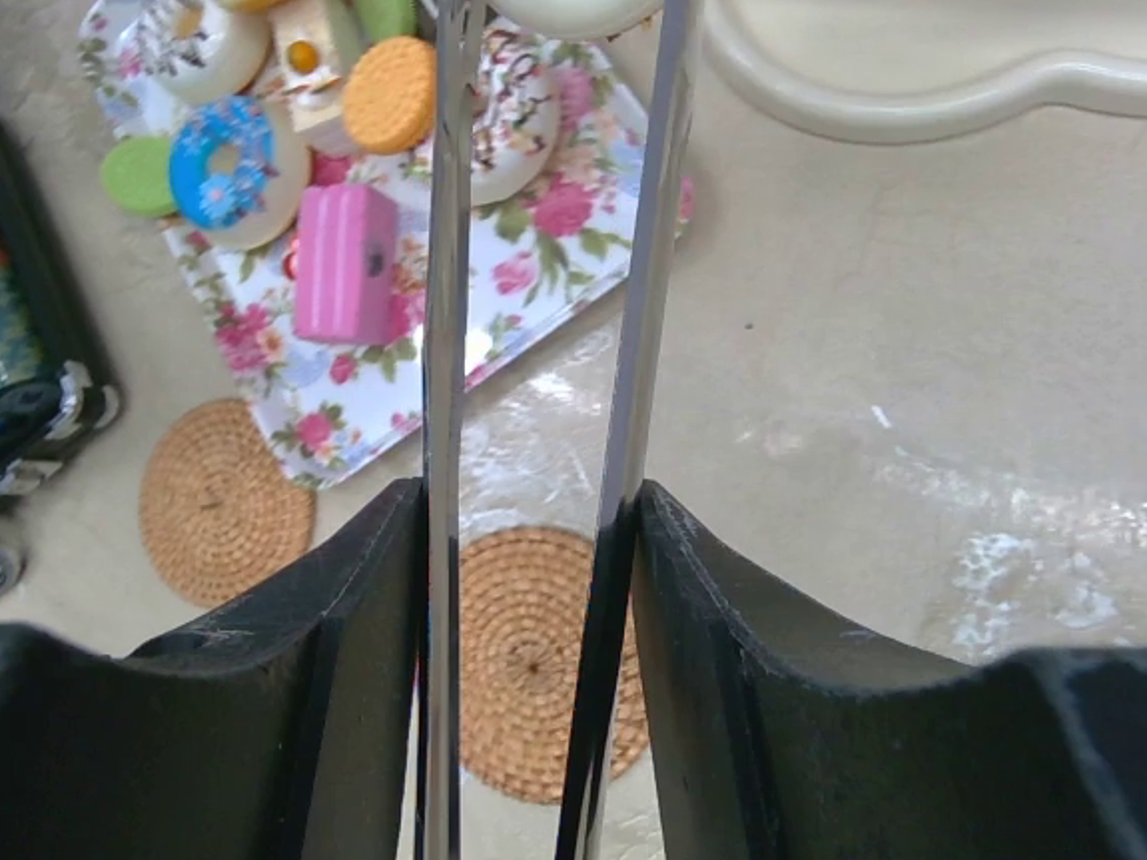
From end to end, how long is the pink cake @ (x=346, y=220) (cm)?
About 6.6 cm.
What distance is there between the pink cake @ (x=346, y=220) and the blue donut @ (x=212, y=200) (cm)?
About 6.5 cm.
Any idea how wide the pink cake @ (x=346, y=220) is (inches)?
About 1.5 in.
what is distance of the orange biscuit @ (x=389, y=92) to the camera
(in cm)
About 30.7 cm.
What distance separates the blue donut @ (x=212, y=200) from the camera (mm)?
About 341 mm.
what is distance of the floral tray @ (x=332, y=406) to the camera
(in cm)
About 35.5 cm.
